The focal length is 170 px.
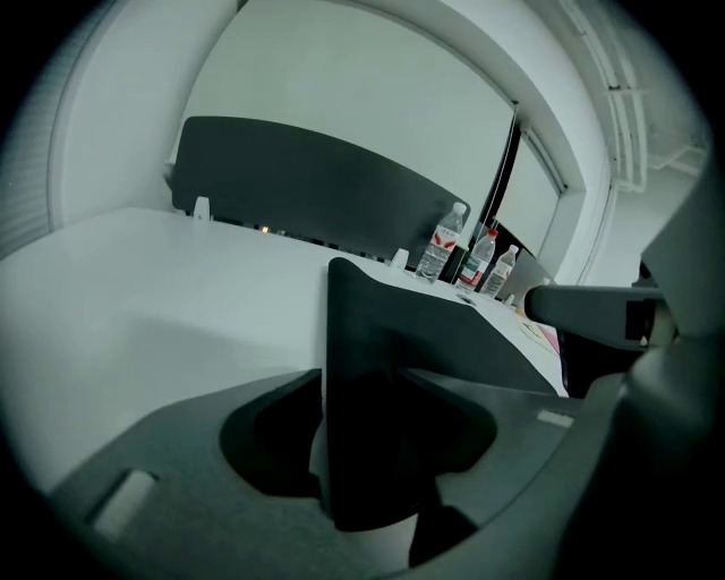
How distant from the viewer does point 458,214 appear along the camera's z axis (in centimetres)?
38.1

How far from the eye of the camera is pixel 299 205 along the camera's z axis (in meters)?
0.361

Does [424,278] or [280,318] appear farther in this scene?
[424,278]

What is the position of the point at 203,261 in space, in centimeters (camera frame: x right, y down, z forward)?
(-22.1, -3.8, 18.7)

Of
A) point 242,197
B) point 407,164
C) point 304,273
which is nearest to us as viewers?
point 304,273

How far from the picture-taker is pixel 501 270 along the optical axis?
516mm

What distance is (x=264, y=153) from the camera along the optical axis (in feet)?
0.935

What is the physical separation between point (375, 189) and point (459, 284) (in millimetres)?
400

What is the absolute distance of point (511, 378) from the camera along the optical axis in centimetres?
16.4

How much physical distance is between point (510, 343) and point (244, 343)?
38.4cm

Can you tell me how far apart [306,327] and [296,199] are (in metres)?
0.322

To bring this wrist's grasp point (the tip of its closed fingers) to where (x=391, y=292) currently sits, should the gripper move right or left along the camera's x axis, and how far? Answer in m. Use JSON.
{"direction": "right", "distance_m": 0.040}

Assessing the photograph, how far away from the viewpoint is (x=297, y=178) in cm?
32.9

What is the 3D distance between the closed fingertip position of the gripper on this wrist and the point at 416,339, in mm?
82

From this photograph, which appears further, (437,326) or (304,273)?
(304,273)

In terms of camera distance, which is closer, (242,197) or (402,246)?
(242,197)

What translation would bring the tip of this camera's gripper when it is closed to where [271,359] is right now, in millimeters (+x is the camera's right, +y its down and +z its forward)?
(-78, 2, 8)

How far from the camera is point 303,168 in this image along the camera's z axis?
12.57 inches

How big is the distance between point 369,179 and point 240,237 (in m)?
0.310

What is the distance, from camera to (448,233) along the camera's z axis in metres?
0.389

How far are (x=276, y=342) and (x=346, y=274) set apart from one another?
157 millimetres

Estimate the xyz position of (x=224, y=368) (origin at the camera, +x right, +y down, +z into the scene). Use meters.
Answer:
(-0.096, 0.056, 0.094)

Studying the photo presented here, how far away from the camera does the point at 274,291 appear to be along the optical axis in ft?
0.634

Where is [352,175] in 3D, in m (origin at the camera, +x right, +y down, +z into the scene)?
(-0.021, -0.257, 0.346)

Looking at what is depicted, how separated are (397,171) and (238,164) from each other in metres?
0.366

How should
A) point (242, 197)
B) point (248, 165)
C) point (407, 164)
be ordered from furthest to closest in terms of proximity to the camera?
point (407, 164) → point (242, 197) → point (248, 165)
